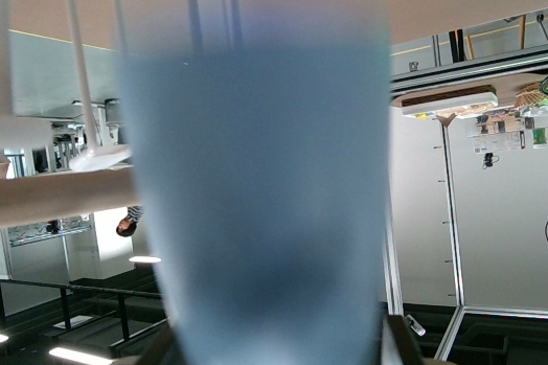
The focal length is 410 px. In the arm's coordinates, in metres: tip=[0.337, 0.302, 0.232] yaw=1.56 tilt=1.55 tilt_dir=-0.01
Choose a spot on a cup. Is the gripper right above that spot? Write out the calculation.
Cup: at (260, 213)
Spot straight below the gripper: above the picture
Offset right in the picture ≈ 0.003 m
Offset up in the picture ≈ 0.053 m (measured parallel to the ground, though from here the point appears below the landing spot)
Picture right, in the arm's axes = (cos(yaw), sin(yaw)) = (cos(1.56), sin(1.56)) = (0.011, 1.000)
Picture up, in the arm's axes = (-sin(yaw), cos(yaw)) = (-1.000, 0.011)
Move = offset right × picture right + offset up × picture up = 0.003 × (0.011, 1.000) + 0.053 × (-1.000, 0.011) = (-0.053, 0.004) m
New position = tip + move = (0.337, 0.302) + (-0.053, 0.004) = (0.284, 0.306) m
Length of the move = √((-0.053)² + 0.004²) = 0.053 m
Lined up (within 0.02 m)? 0.053 ≥ 0.02, so no
